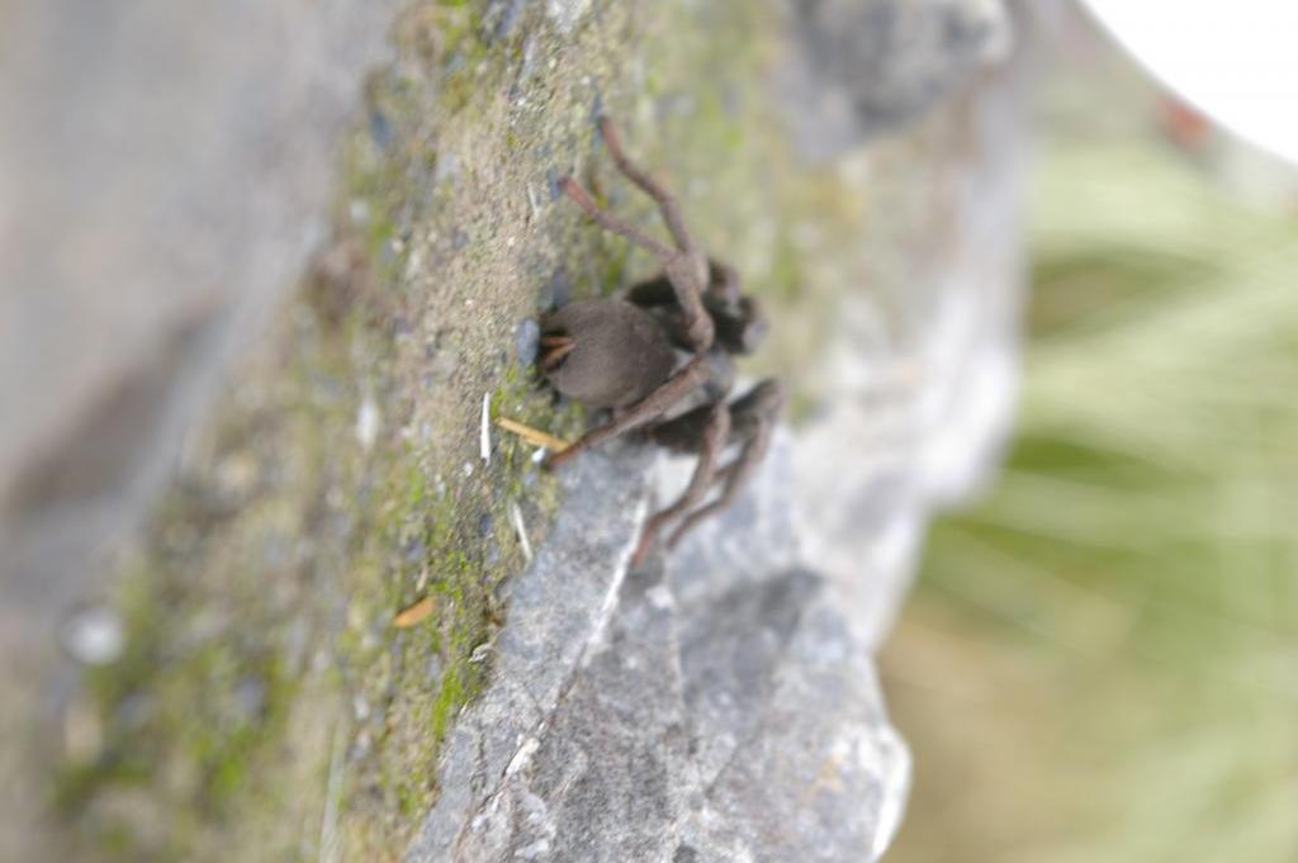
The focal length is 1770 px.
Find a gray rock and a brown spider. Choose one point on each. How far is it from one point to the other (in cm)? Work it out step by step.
Gray rock: pixel (671, 703), depth ≈ 18.7 cm
Brown spider: pixel (663, 357), depth ≈ 19.7 cm
Gap in the image plane ≈ 3.7 cm
Depth gap = 19.7 - 18.7 = 1.0 cm
Straight-line distance = √(gap in the image plane² + depth gap²) = √(3.7² + 1.0²) = 3.8 cm
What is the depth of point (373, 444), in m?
0.17
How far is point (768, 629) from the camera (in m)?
0.21
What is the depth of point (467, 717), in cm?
17.3
